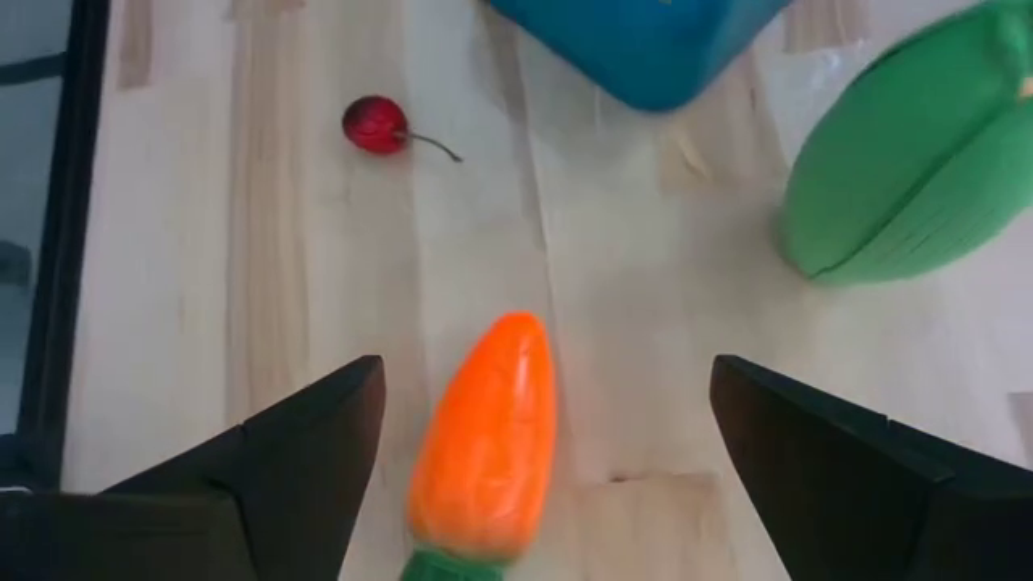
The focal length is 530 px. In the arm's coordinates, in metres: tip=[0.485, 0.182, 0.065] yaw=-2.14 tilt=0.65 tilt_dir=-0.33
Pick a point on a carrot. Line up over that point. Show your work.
Carrot: pixel (493, 426)
Going straight down, the gripper lands at: (581, 398)
Offset right in the image ≈ -0.022 m
Offset up in the image ≈ -0.010 m
Image right, in the arm's axes = (cos(yaw), sin(yaw)) = (cos(-2.14), sin(-2.14)) = (-0.539, -0.842)
Image up, in the arm's axes = (-sin(yaw), cos(yaw)) = (0.842, -0.539)
Move = offset right × image right + offset up × image up = -0.022 × (-0.539, -0.842) + (-0.010) × (0.842, -0.539) = (0.003, 0.024) m
New position = tip + move = (0.485, 0.182) + (0.003, 0.024) = (0.488, 0.206) m
Distance to move = √(0.003² + 0.024²) = 0.024 m
Lined up already (within 0.02 m)? 0.024 ≥ 0.02, so no
